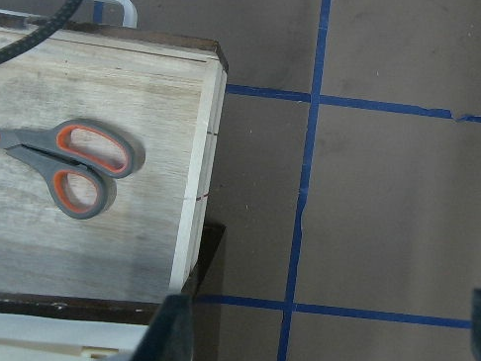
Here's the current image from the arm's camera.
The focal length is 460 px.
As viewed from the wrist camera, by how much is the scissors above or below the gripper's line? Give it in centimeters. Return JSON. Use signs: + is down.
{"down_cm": -1.1}
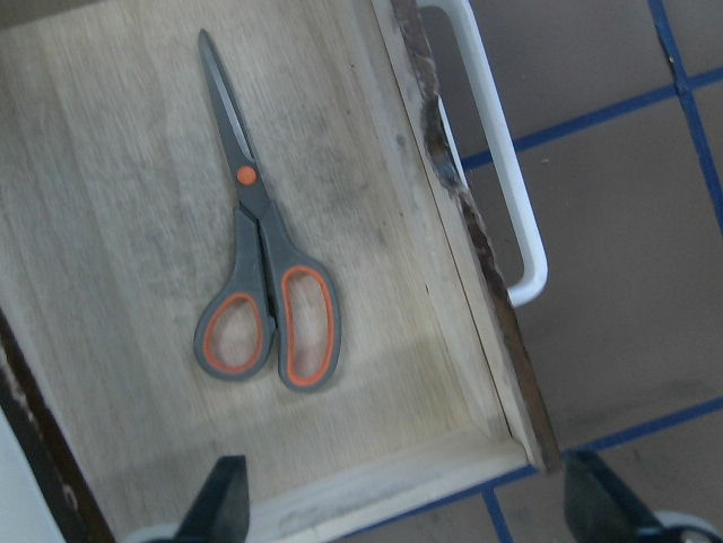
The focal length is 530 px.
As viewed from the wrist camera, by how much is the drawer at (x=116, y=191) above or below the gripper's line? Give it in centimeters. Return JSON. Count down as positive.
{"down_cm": -8.8}
